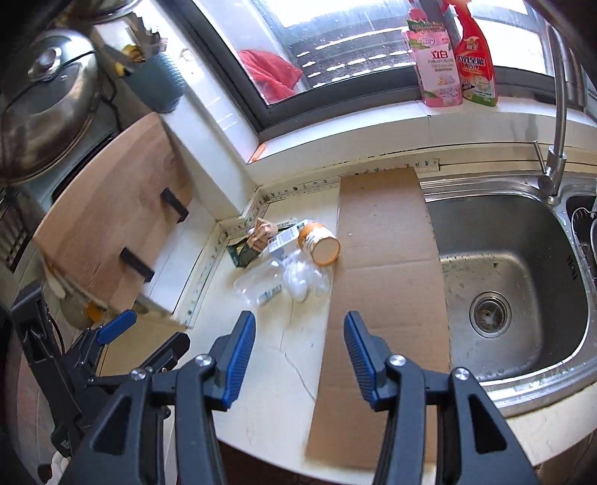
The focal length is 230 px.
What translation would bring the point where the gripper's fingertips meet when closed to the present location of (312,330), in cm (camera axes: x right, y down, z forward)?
(1.8, 7.1, 19.3)

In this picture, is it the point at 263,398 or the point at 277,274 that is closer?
the point at 263,398

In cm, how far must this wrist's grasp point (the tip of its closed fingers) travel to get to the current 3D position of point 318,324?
20.6

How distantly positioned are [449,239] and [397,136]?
0.828 ft

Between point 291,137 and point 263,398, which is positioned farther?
point 291,137

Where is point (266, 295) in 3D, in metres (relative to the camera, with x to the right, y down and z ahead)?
(-0.056, 0.067, 0.390)

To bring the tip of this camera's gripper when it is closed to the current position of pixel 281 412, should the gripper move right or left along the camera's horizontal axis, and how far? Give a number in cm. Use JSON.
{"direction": "left", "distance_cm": 2.5}

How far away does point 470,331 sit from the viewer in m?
0.372

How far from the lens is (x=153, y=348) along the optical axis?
1.517ft

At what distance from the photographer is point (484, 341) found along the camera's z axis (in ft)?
1.123

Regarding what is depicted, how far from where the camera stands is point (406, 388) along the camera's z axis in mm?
63

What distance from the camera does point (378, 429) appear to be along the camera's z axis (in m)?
0.194

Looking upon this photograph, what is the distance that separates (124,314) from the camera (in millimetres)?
197

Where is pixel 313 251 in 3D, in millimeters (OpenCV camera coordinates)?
(22, -8, 345)

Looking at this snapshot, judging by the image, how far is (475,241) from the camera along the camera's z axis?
412 mm

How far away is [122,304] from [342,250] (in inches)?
15.58

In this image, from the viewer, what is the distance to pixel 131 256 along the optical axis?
31.3cm

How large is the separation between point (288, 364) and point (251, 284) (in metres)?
0.166

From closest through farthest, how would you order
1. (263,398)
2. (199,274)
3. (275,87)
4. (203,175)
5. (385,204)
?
(263,398) → (385,204) → (203,175) → (199,274) → (275,87)

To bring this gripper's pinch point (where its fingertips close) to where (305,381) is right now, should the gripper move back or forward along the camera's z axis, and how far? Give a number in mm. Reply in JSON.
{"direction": "forward", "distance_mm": 149}

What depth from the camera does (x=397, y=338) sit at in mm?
252

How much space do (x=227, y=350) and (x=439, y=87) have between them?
21.02 inches

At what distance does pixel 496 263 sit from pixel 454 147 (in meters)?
0.292

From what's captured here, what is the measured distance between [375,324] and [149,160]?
455mm

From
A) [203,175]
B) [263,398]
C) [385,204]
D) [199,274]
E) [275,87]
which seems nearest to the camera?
[263,398]

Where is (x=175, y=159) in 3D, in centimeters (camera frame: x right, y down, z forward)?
(-25.5, -20.2, 39.1)

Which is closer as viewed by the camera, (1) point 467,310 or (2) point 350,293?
(2) point 350,293
